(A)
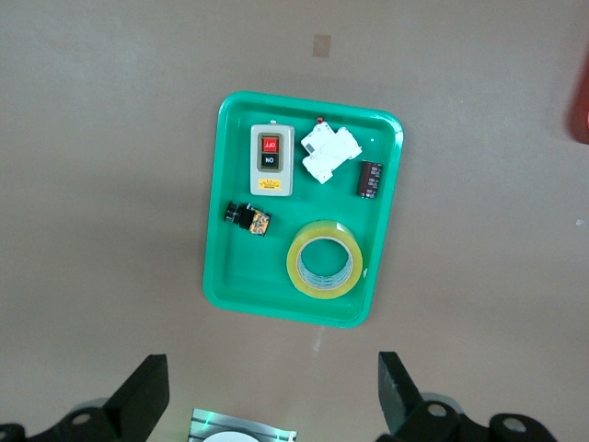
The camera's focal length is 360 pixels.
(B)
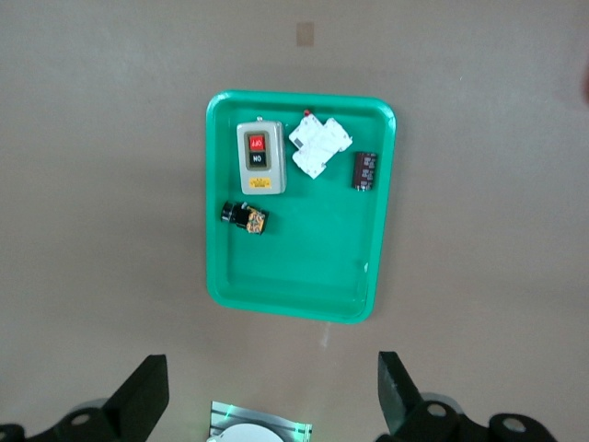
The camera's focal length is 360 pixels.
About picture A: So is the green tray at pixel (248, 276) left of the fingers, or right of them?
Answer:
left
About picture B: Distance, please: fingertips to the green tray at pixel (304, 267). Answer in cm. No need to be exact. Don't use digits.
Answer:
forty centimetres
